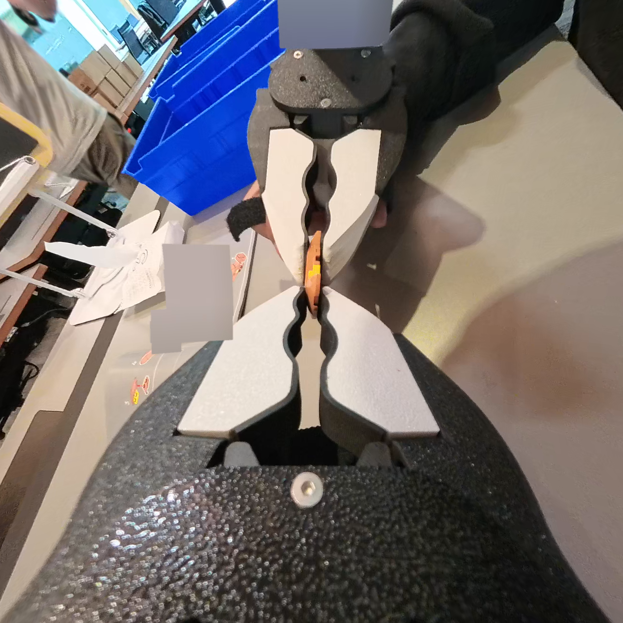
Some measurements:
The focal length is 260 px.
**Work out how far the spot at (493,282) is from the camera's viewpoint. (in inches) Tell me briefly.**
The spot at (493,282) is at a depth of 6.9 in.

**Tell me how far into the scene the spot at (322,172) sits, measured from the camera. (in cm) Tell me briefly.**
In this image, the depth of the spot at (322,172) is roughly 17.8 cm.

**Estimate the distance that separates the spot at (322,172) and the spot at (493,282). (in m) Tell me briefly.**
The spot at (493,282) lies at a distance from the spot at (322,172) of about 0.138 m.

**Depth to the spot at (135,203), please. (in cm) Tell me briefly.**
The depth of the spot at (135,203) is 59.8 cm.

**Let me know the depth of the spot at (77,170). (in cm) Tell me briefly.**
In camera coordinates, the spot at (77,170) has a depth of 128.4 cm.

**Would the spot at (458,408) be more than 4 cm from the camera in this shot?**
Yes

